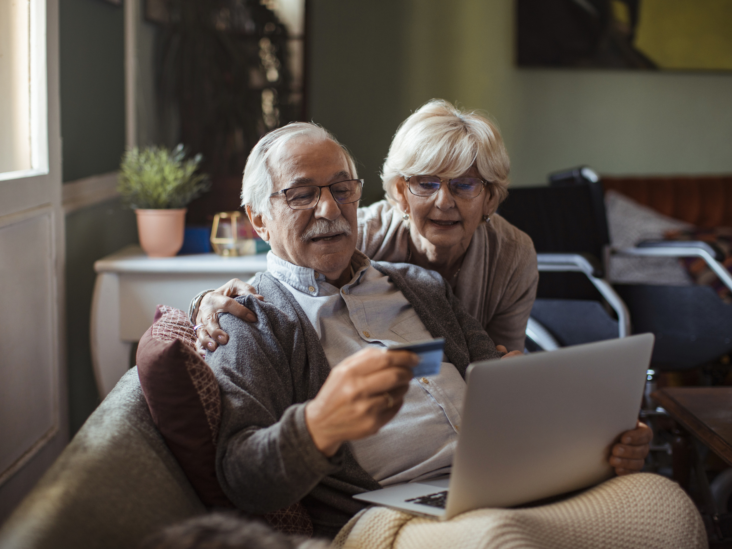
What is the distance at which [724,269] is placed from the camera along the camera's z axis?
231 cm

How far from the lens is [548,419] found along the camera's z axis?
93cm

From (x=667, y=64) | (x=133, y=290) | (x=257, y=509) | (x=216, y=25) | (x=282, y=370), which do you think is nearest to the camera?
(x=257, y=509)

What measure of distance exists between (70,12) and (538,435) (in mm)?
1919

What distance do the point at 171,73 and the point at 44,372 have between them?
1.34 metres

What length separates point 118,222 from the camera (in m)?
2.51

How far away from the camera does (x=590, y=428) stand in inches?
39.3

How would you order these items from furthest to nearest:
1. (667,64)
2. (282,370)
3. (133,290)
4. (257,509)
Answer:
1. (667,64)
2. (133,290)
3. (282,370)
4. (257,509)

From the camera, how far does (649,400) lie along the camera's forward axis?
216cm

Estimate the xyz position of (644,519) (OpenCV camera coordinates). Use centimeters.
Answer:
(39, 35, 95)

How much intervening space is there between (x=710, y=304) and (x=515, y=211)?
2.34 ft

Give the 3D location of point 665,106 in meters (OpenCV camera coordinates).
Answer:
(1.59, -0.89, 3.55)

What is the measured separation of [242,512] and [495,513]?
0.40 m

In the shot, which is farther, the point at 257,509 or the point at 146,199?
the point at 146,199

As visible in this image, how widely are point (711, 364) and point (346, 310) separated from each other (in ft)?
4.84

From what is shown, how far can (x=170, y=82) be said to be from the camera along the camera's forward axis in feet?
8.64

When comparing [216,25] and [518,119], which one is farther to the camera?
[518,119]

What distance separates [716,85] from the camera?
3.56m

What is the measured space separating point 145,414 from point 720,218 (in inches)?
124

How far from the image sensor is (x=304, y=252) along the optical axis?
1273 mm

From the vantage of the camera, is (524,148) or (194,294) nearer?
(194,294)

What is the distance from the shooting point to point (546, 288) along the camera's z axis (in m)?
2.46

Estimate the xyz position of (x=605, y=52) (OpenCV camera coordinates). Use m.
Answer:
(1.23, -1.14, 3.44)
